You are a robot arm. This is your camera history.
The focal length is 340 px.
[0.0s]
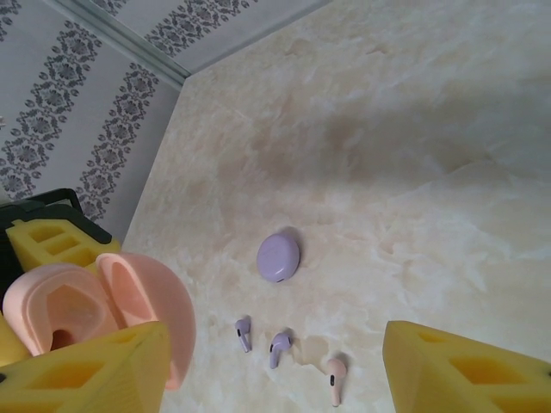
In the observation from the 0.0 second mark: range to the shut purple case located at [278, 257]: 12.9 inches
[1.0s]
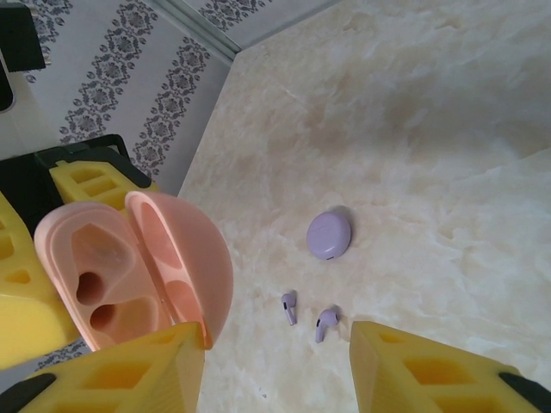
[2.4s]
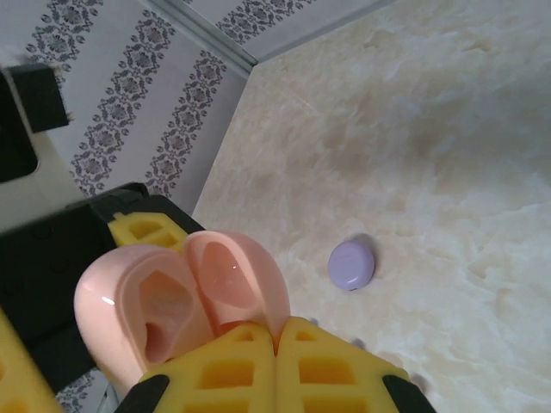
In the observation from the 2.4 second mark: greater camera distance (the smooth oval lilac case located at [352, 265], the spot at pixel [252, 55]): the spot at pixel [252, 55]
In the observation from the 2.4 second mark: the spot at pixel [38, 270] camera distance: 5.1 inches
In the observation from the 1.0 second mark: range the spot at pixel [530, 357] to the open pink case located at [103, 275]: 9.4 inches
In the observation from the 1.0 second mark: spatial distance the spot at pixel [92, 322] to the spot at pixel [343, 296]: 10.2 inches
